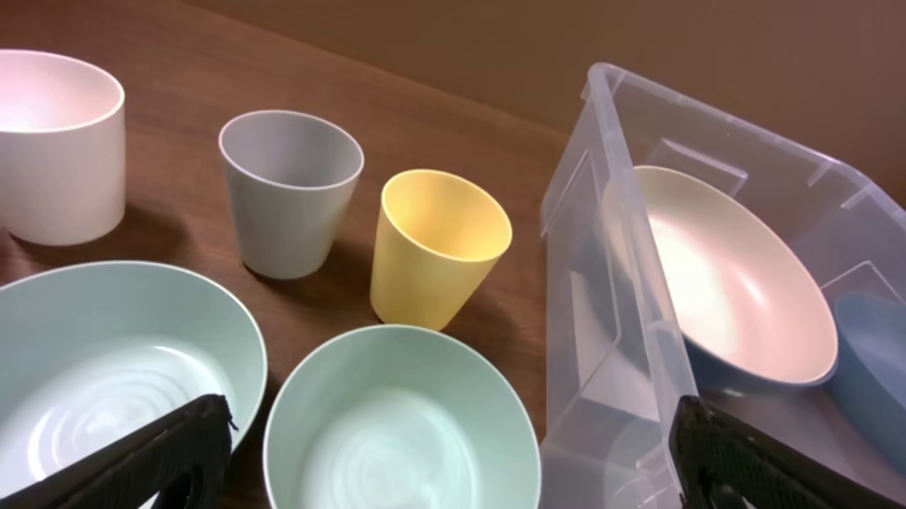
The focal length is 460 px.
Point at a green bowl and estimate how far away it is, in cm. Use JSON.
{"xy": [398, 433], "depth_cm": 24.2}
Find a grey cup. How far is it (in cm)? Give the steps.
Position in the image: (293, 160)
Opposite edges: (284, 110), (313, 270)
Size in pixels = √((313 − 284)² + (270 − 110)²) = 163 px
True size ≈ 10.0 cm
Depth = focal length × true size / size in pixels = 460 × 10.0 / 163 = 28.2 cm
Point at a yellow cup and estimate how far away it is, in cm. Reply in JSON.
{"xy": [445, 231], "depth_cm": 30.2}
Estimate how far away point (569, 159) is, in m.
0.392
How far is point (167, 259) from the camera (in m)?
0.275
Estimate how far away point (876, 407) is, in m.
0.330
